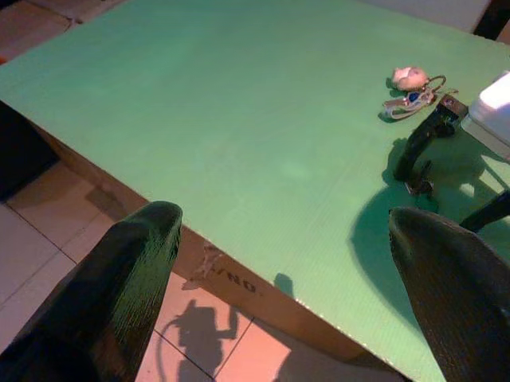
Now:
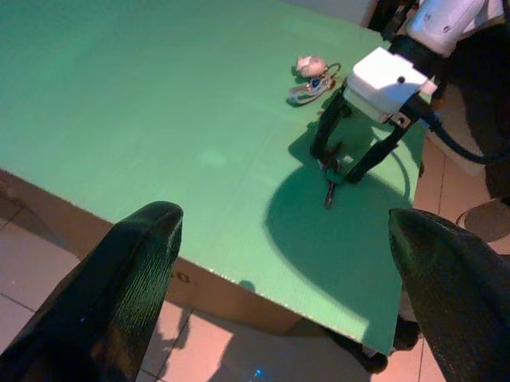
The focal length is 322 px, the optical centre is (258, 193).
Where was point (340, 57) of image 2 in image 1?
[445, 69]
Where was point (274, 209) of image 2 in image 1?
[357, 233]
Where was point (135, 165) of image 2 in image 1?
[216, 172]
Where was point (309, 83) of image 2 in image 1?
[406, 97]
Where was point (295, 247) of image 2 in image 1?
[377, 278]
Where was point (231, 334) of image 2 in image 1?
[289, 350]
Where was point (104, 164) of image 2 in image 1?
[188, 168]
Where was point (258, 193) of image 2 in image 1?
[340, 213]
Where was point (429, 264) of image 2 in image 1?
on the gripper
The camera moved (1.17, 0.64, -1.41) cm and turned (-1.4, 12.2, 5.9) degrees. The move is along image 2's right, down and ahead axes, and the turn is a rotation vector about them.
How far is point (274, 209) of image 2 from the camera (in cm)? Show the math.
In image 1: (357, 233)
Lens distortion: small
Corrected for the turn = (357, 233) rotated by (1.4, -12.2, -5.9) degrees = (288, 217)
Parallax in x = 288 - 274 = 14 px
Pixels from centre = 288 - 258 = 30 px
Depth = (focal length * move right - pixels from centre * move ahead) / parallax = (322 * 1.17 - 30 * (-1.41)) / 14 = (376.74 - (-42.3)) / 14 = 419.04 / 14 = 29.9 cm
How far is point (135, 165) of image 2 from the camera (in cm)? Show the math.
In image 1: (216, 172)
Lens distortion: small
Corrected for the turn = (216, 172) rotated by (1.4, -12.2, -5.9) degrees = (141, 171)
Parallax in x = 141 - 135 = 6 px, too small to triangulate
Depth by eye ≈ 29.8 cm
